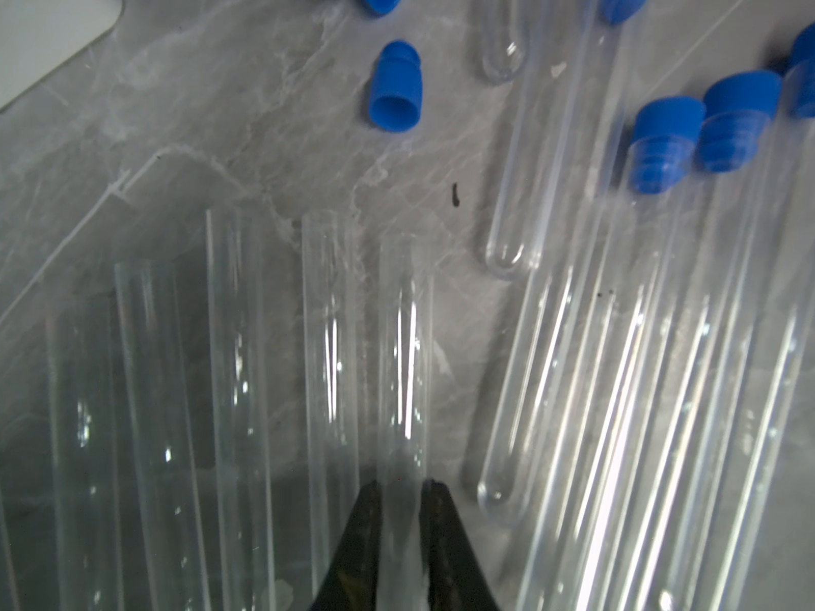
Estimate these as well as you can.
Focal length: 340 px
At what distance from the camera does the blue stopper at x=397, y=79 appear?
9.7 cm
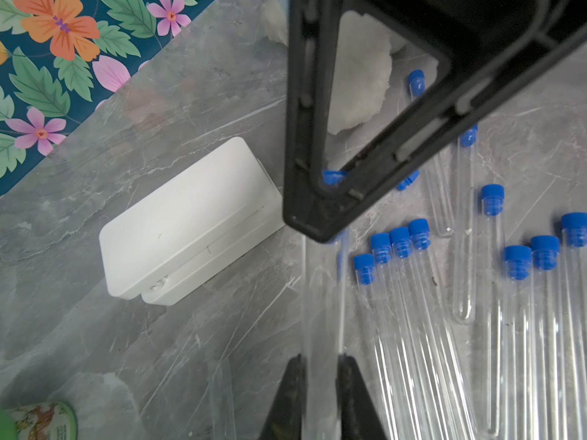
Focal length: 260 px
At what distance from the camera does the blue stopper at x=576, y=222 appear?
18.3 cm
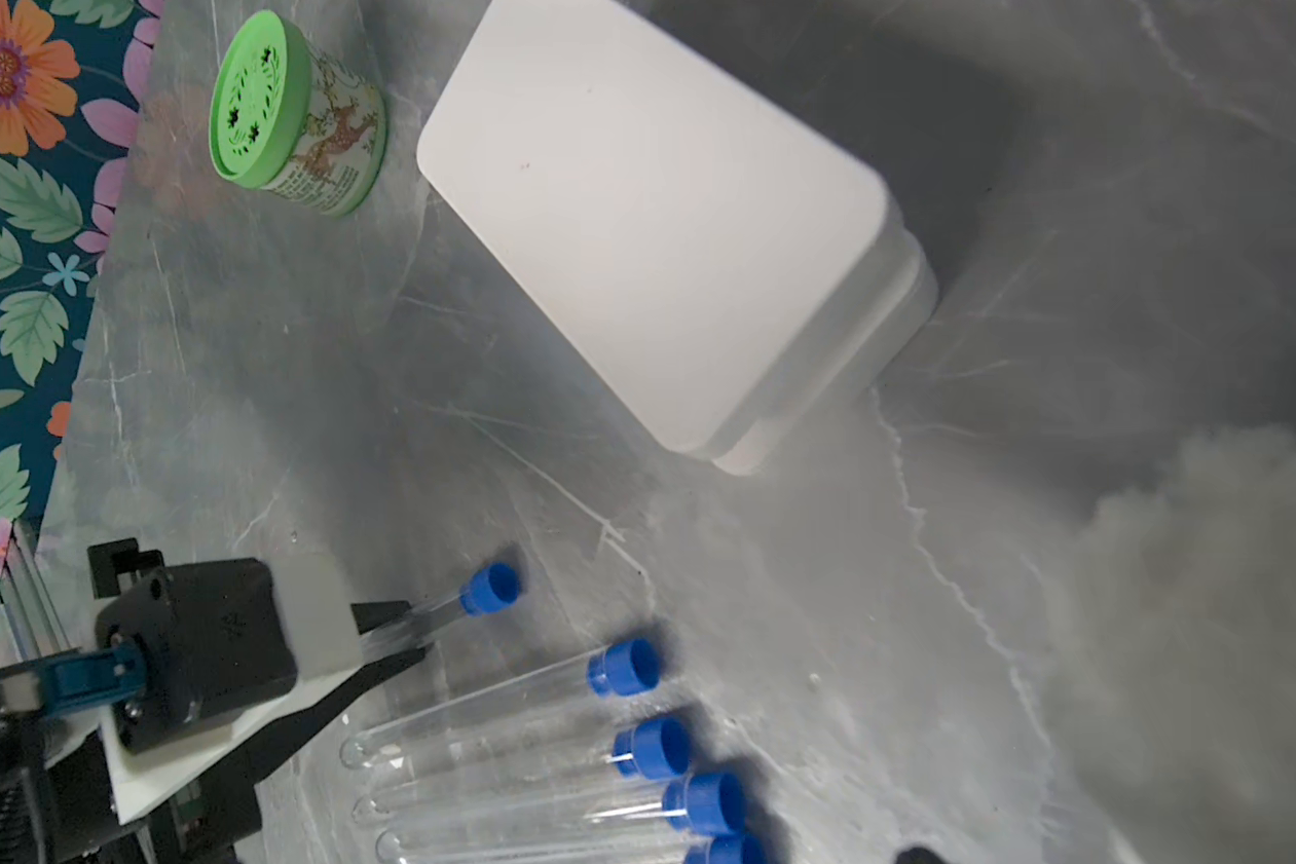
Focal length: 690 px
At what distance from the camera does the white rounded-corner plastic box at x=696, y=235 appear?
15.5 cm
